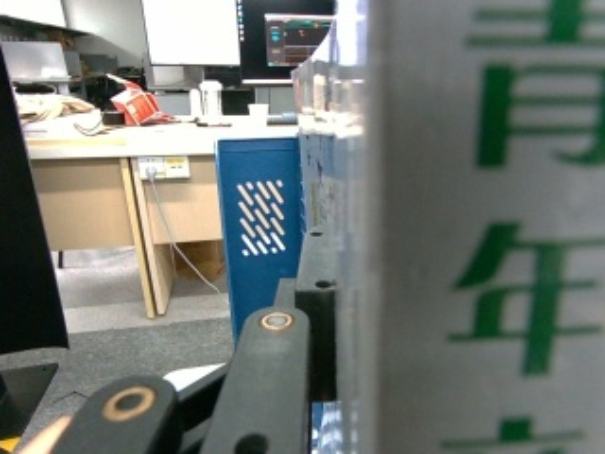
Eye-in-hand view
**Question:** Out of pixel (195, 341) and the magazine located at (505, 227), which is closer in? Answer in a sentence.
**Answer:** Measured from the camera, the closer of pixel (195, 341) and the magazine located at (505, 227) is the magazine located at (505, 227).

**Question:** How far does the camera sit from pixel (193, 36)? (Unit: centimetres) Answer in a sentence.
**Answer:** The distance from the camera to pixel (193, 36) is 394.9 cm.

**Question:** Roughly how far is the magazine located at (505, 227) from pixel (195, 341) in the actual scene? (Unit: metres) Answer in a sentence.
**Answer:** As the crow flies, the magazine located at (505, 227) to pixel (195, 341) is 1.681 m.

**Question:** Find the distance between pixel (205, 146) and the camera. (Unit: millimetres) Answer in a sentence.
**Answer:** Pixel (205, 146) is at a depth of 1514 mm.

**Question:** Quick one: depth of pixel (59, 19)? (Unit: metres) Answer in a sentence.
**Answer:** The estimated depth of pixel (59, 19) from the camera is 4.899 m.

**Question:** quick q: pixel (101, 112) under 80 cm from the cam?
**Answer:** No

